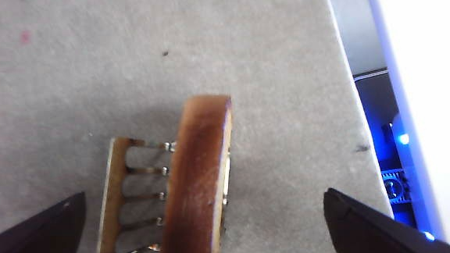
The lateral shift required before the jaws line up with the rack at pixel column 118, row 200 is 0.06 m to the left.
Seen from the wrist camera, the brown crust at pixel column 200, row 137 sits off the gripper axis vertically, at 0.02 m up.
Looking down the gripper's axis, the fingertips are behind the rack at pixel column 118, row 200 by 0.08 m.
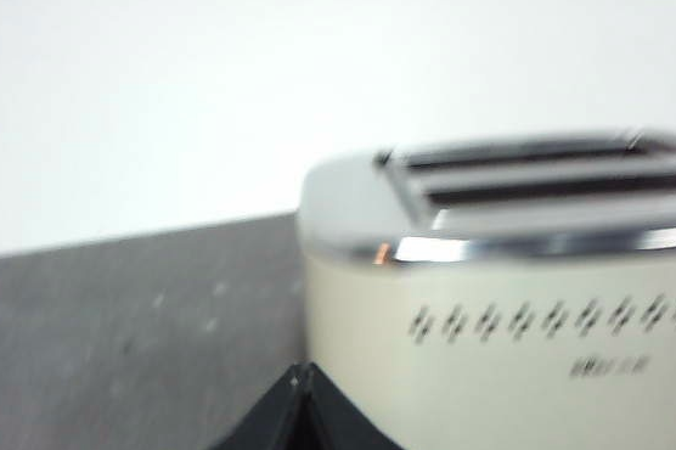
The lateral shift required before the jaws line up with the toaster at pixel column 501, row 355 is 0.08 m to the right.
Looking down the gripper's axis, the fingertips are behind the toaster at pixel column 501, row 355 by 0.09 m.
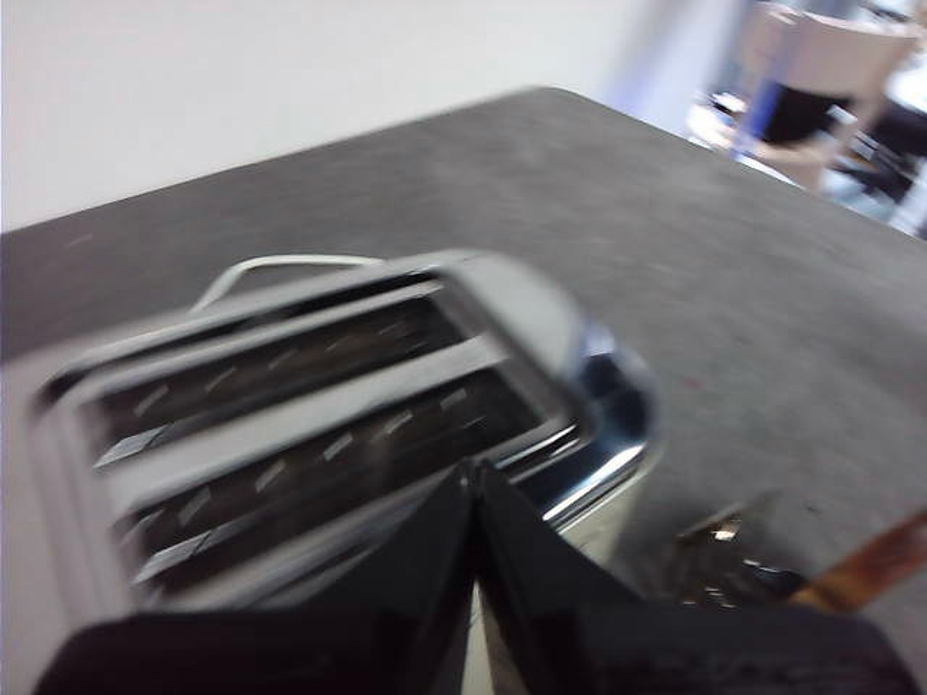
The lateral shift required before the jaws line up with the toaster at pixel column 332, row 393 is 0.05 m to the left.
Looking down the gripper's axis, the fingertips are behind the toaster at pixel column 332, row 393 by 0.11 m.
